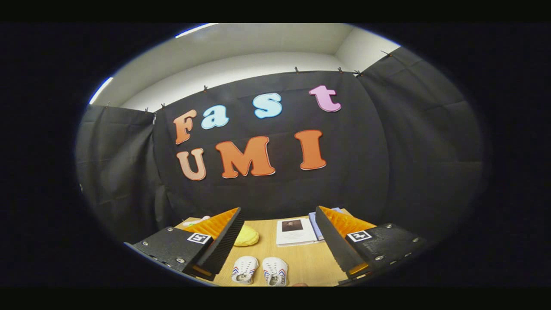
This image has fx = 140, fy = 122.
Question: how far away is the white booklet near [295, 231] from the camera in this shot
(in centimeters) Answer in JSON.
Answer: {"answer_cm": 64.7}

Question: Is the distance from the camera to the surface at [323, 182] greater than the distance to the surface at [305, 224]? Answer in JSON.
Answer: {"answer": true}

Question: Distance of the wooden table near [275, 252] from the lens in centimeters? Answer in JSON.
Answer: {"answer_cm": 50.5}

